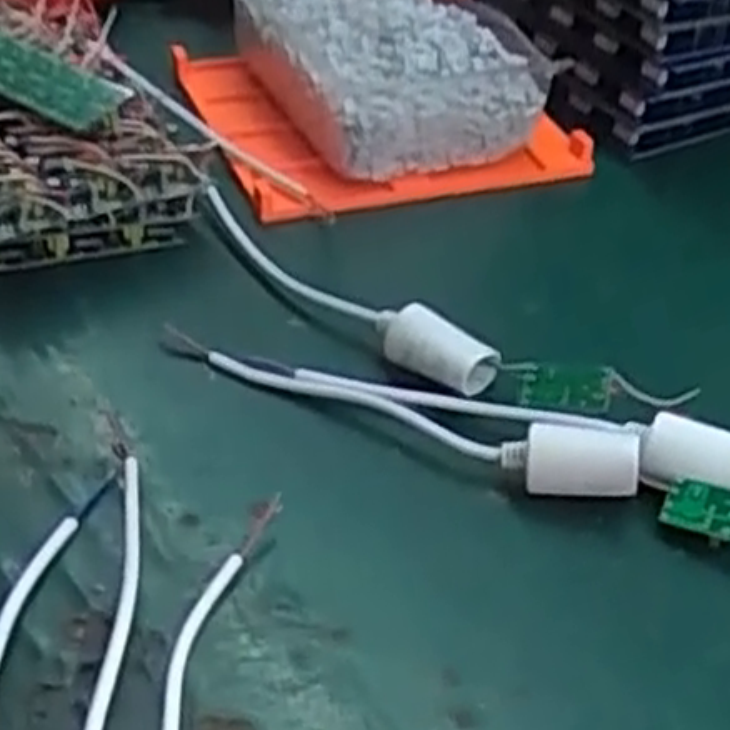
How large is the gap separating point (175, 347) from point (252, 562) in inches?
4.99

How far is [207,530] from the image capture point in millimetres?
443

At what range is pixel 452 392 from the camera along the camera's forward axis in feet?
1.64

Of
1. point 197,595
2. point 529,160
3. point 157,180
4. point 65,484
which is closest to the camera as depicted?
point 197,595

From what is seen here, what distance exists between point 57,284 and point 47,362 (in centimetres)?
5.3

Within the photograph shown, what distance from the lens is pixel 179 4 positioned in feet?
2.58

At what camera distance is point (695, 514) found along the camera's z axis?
17.69 inches

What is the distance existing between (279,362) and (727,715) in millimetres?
228

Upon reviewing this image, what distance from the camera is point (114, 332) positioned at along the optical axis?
53.5 cm

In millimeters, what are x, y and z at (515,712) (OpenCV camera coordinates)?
(50, 116, 392)

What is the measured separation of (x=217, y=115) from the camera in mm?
699

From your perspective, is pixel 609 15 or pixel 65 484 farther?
pixel 609 15

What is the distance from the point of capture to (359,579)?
43.0 cm

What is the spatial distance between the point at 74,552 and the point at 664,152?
0.42m

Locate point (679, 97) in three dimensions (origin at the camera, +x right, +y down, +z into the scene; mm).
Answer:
(172, -146, 669)

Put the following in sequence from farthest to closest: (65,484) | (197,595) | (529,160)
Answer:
(529,160) > (65,484) > (197,595)

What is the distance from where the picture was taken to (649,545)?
45.2 cm

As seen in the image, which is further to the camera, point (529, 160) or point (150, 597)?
point (529, 160)

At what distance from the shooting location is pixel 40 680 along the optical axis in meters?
0.39

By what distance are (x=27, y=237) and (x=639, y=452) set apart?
0.940 feet

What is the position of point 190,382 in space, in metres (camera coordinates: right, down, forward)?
(-0.074, 0.008, 0.516)

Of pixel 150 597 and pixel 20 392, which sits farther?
pixel 20 392

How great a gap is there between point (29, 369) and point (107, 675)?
0.17 m
